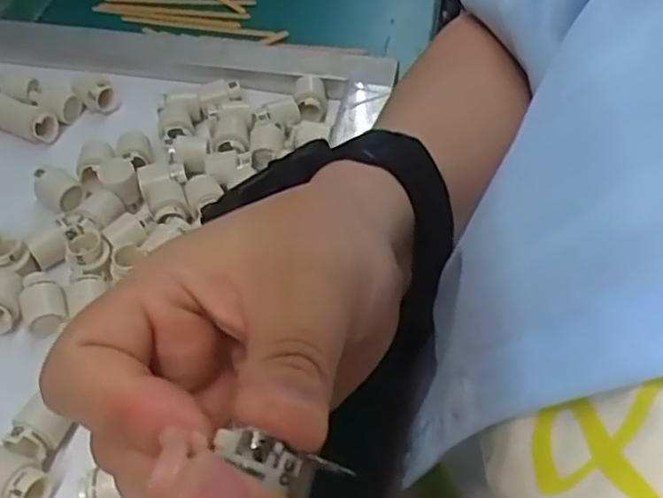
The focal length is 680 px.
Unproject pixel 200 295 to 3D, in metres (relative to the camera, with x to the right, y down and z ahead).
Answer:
(-0.034, 0.012, 0.176)

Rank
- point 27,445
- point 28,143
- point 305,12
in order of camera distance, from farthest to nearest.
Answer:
point 305,12 → point 28,143 → point 27,445

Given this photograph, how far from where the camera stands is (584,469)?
0.16 meters

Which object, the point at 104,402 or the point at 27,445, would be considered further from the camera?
the point at 27,445

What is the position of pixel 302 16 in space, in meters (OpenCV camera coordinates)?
(-0.030, -0.240, 0.698)

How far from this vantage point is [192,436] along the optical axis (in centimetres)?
14.0

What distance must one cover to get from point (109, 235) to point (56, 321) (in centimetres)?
5.2

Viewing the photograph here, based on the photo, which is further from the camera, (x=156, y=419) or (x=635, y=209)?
(x=635, y=209)

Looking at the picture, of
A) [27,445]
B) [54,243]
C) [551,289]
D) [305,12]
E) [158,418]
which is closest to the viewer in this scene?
[158,418]

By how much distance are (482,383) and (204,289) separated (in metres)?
0.09

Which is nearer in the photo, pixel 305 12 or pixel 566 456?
pixel 566 456

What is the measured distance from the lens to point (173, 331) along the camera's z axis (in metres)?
0.17

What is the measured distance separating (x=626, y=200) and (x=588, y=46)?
0.195ft

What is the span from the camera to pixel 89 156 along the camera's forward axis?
1.234 ft

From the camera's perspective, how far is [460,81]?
0.32 meters

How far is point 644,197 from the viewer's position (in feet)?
0.57

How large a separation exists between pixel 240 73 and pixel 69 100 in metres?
0.11

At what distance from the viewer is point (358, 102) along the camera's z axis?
41.5cm

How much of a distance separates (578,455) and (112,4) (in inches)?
19.43

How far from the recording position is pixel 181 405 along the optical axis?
0.469 feet

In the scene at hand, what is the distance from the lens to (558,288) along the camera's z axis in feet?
0.60

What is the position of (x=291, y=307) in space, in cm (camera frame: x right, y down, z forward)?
(-1.0, 1.4, 16.3)
